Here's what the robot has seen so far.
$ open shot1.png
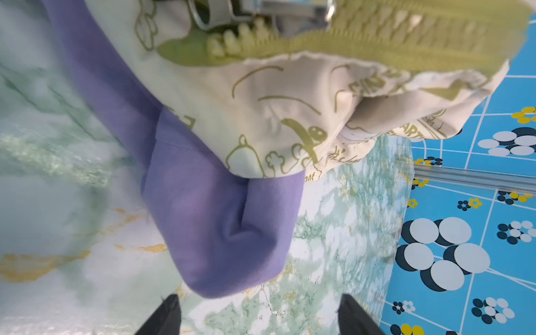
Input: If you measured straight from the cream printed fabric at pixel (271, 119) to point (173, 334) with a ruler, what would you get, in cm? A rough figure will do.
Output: 8 cm
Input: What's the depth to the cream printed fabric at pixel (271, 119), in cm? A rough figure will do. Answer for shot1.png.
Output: 8 cm
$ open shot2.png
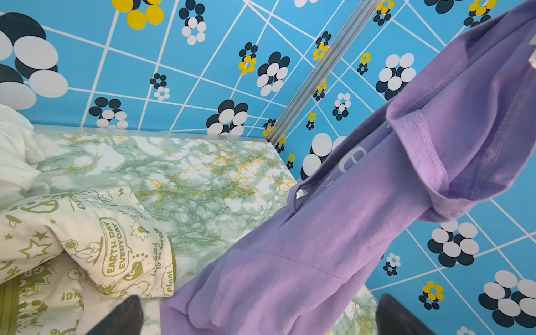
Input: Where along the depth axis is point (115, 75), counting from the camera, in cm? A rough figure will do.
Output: 49 cm
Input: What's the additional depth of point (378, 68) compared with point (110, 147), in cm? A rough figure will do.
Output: 20 cm
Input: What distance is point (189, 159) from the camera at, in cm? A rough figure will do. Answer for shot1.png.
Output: 10 cm
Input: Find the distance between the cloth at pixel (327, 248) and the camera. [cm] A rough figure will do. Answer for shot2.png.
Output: 23 cm
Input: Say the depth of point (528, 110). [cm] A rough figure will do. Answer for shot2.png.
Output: 18 cm
